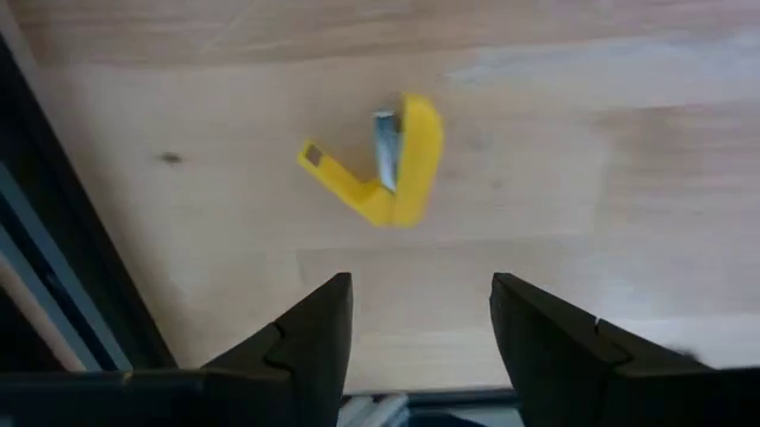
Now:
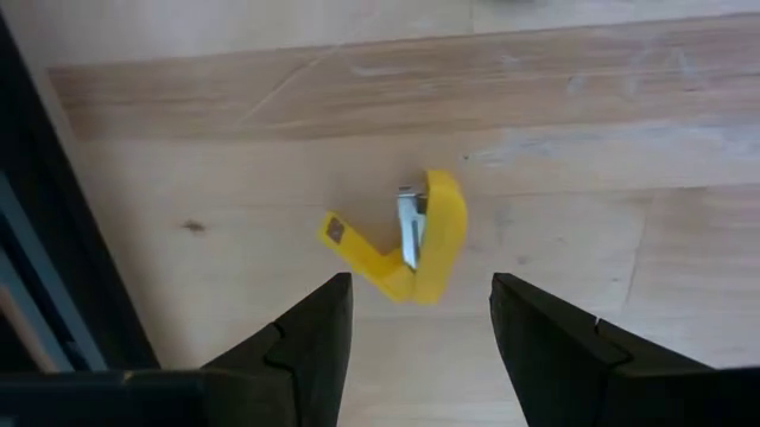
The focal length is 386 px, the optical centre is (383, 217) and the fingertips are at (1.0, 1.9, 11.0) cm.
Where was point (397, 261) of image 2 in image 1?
[375, 185]
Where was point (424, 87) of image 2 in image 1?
[398, 4]
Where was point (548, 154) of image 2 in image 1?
[521, 74]
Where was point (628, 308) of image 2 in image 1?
[597, 230]
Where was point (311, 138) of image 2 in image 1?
[285, 60]
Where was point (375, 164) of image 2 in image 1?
[350, 86]
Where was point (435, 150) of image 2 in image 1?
[410, 71]
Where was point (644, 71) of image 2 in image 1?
out of view
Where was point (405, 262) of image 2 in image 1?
[383, 185]
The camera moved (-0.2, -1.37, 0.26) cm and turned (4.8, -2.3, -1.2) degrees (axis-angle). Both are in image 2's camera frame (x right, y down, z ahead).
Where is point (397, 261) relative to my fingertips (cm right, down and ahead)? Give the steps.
In image 1: (375, 185)
Lens distortion: small
With the camera's turn undone = (375, 185) rotated by (-4.8, 2.3, 1.2) degrees = (391, 217)
Parallax in y = 217 - 261 = -44 px
Pixels from centre = 217 - 217 = 0 px
Depth = (focal length × move down - pixels from centre × move ahead) / parallax = (386 × (-1.37) - 0 × 0.26) / (-44) = (-528.82 - 0) / (-44) = -528.82 / (-44) = 12.0 cm
Right of the camera = (x - centre x) × depth / focal length = (397 - 383) × 12.0 / 386 = 0.4 cm
Down from the camera = (y - centre y) × depth / focal length = (261 - 217) × 12.0 / 386 = 1.4 cm
Offset = (right, down, depth) - fingertips = (0.4, 1.4, 12.0) - (1.0, 1.9, 11.0) = (-0.6, -0.5, 1.0) cm
If I closed now, would that point be between the fingertips? maybe
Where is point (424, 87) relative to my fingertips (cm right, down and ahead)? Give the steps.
In image 1: (398, 4)
Lens distortion: small
With the camera's turn undone = (398, 4) rotated by (-4.8, 2.3, 1.2) degrees = (417, 44)
Parallax in y = 44 - 87 = -43 px
Pixels from centre = 44 - 217 = -173 px
Depth = (focal length × move down - pixels from centre × move ahead) / parallax = (386 × (-1.37) - (-173) × 0.26) / (-43) = (-528.82 - (-44.98)) / (-43) = -483.84 / (-43) = 11.3 cm
Right of the camera = (x - centre x) × depth / focal length = (424 - 383) × 11.3 / 386 = 1.2 cm
Down from the camera = (y - centre y) × depth / focal length = (87 - 217) × 11.3 / 386 = -3.8 cm
Offset = (right, down, depth) - fingertips = (1.2, -3.8, 11.3) - (1.0, 1.9, 11.0) = (0.2, -5.7, 0.3) cm
If I closed now, would that point be between the fingertips? no
